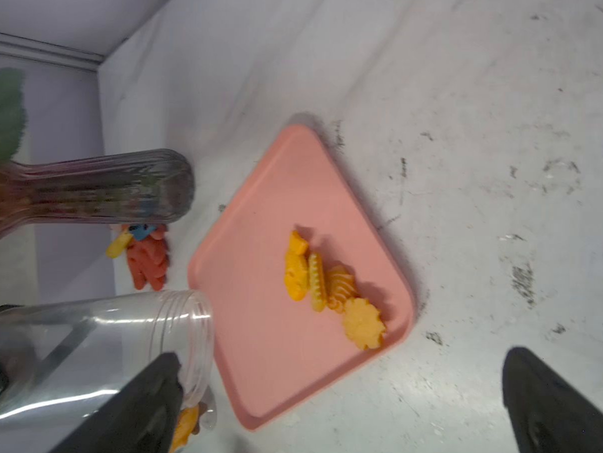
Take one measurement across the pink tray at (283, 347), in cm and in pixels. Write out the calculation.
Actual size ≈ 22.4 cm
Edges: (231, 200), (339, 378)
Apparent size = √((339 - 231)² + (378 - 200)²) = 208 px
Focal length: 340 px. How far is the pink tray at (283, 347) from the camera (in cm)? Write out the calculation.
Distance from the camera = focal length × actual size / apparent size = 340 × 22.4 / 208 = 36.6 cm
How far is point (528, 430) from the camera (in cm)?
8.4
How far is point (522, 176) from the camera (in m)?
0.233
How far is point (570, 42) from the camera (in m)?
0.215
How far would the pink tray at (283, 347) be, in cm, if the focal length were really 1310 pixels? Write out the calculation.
Distance from the camera = focal length × actual size / apparent size = 1310 × 22.4 / 208 = 141.1 cm
